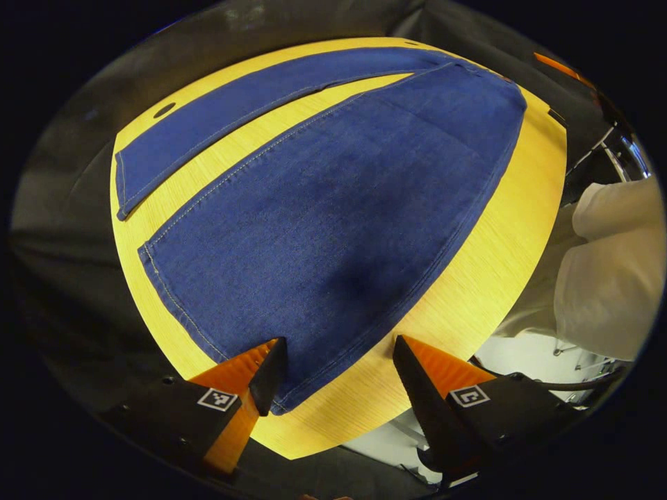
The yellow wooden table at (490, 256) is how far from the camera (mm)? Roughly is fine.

151

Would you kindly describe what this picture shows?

A fisheye view shows a pair of blue denim trousers laid out on a yellow wooden table, with a black and orange gripper reaching towards the end of one leg.

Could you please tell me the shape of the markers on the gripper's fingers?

Small squares

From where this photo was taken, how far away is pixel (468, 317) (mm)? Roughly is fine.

140

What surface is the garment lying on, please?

A yellow wooden tabletop

